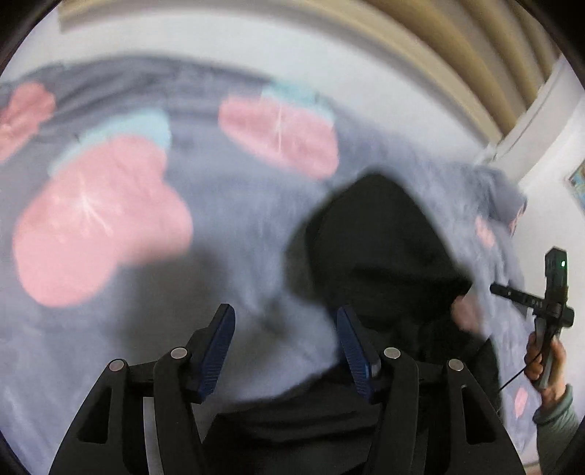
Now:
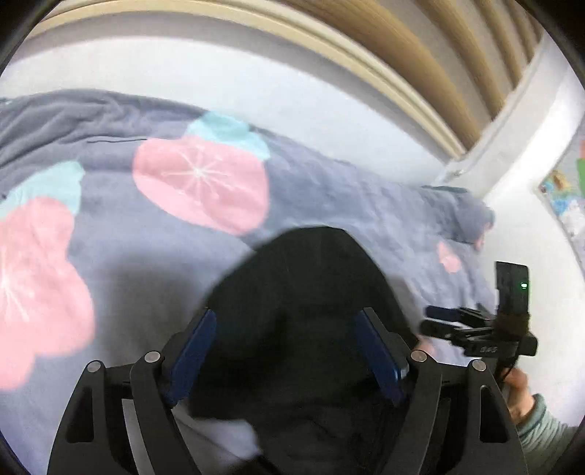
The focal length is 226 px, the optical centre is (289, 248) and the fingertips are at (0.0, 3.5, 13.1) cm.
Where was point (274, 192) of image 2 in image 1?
[343, 150]
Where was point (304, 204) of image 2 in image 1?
[367, 162]
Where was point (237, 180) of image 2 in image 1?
[311, 137]
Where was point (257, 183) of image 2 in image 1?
[328, 141]
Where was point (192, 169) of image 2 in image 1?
[272, 124]
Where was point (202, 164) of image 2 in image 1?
[280, 121]
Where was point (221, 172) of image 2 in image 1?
[297, 129]
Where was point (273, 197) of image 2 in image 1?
[342, 154]
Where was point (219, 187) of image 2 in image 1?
[297, 140]
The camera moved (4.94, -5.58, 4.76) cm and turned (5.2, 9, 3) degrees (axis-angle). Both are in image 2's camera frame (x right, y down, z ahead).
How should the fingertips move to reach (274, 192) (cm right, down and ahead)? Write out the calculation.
Same point in image 1: (343, 150)
Lens distortion: too large to triangulate
Estimated depth ~ 33.4 cm
Right of the camera ~ -2.2 cm
Down from the camera ~ -8.5 cm
Offset = (right, down, depth) - fingertips = (-2.2, -8.5, 33.4) - (0.0, 3.5, 13.1) = (-2.2, -12.0, 20.3) cm
Would the fingertips close on that exact spot? no
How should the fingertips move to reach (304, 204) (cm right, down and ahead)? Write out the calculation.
Same point in image 1: (367, 162)
Lens distortion: too large to triangulate
Estimated depth ~ 35.6 cm
Right of the camera = (x - centre x) * depth / focal length = (304 - 289) * 35.6 / 226 = 2.4 cm
Down from the camera = (y - centre y) * depth / focal length = (204 - 248) * 35.6 / 226 = -6.9 cm
Offset = (right, down, depth) - fingertips = (2.4, -6.9, 35.6) - (0.0, 3.5, 13.1) = (2.4, -10.4, 22.5) cm
Would the fingertips close on that exact spot? no
